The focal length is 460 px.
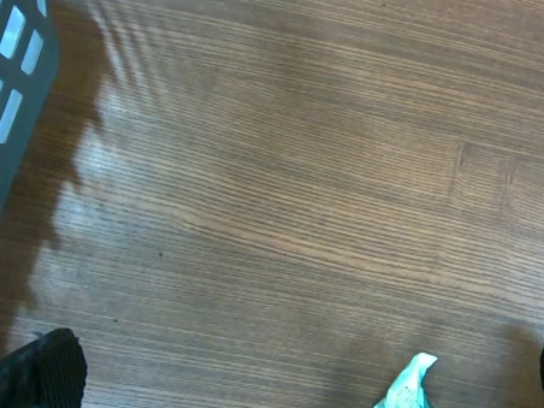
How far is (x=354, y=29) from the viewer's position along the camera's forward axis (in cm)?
29.1

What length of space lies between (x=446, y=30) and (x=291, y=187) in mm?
148

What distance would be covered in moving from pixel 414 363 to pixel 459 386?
5.2 cm

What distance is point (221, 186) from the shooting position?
28.3 cm

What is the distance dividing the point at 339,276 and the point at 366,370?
59mm

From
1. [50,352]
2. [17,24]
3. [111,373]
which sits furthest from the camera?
[111,373]

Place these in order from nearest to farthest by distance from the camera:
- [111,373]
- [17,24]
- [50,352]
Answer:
1. [50,352]
2. [17,24]
3. [111,373]

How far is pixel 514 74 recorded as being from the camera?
11.48 inches

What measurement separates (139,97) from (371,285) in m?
0.18

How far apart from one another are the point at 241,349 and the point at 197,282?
0.05 metres

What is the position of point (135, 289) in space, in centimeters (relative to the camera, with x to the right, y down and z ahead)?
(-7.9, 5.0, 27.8)

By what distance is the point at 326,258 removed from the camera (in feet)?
0.92

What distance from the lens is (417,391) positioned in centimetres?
24.4

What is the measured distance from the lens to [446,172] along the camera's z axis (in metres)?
0.29

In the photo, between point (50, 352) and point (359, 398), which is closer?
point (50, 352)

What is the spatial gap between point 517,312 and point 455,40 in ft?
0.60

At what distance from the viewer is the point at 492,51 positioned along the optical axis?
292 mm

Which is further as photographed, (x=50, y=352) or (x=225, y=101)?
(x=225, y=101)

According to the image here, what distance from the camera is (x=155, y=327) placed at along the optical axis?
10.89 inches

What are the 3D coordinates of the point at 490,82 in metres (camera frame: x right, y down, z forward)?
(0.146, -0.081, 0.291)

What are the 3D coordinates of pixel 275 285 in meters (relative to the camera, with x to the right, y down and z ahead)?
(0.003, 0.049, 0.280)

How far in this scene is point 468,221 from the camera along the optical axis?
0.933 feet

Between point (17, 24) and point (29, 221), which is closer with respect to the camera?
point (17, 24)
